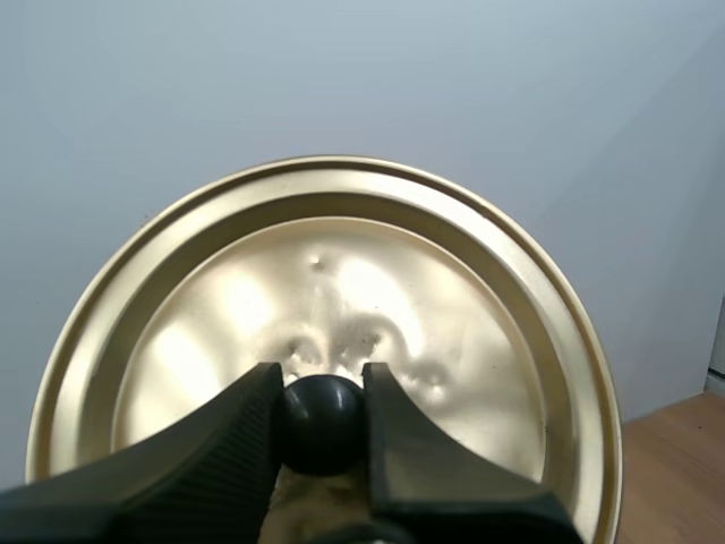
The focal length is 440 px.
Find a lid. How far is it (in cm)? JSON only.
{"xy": [315, 265], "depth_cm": 15.4}
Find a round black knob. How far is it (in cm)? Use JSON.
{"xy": [321, 408], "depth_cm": 11.3}
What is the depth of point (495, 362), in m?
0.148
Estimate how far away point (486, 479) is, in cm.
6.1
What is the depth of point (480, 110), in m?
0.449
